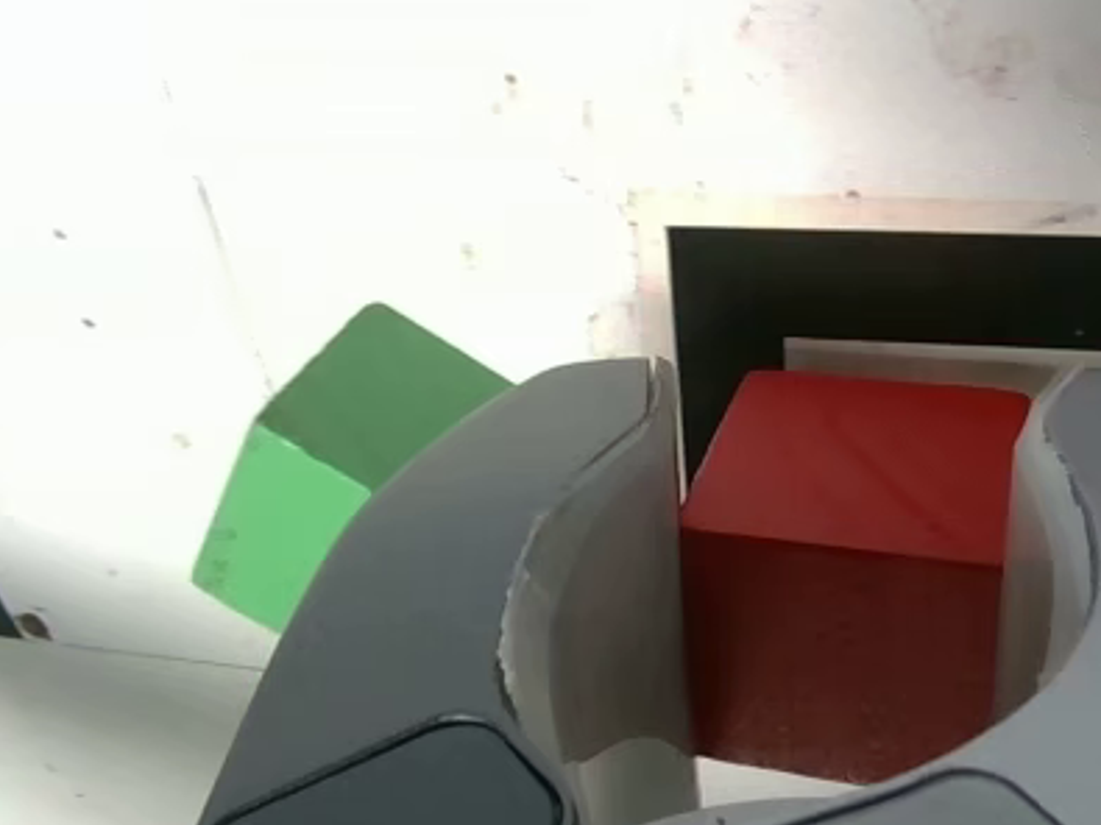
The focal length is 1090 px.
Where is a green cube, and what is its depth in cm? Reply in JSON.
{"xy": [388, 386], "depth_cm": 17.3}
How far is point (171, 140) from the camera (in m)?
0.177
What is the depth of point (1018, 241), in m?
0.158
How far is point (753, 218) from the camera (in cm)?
16.4
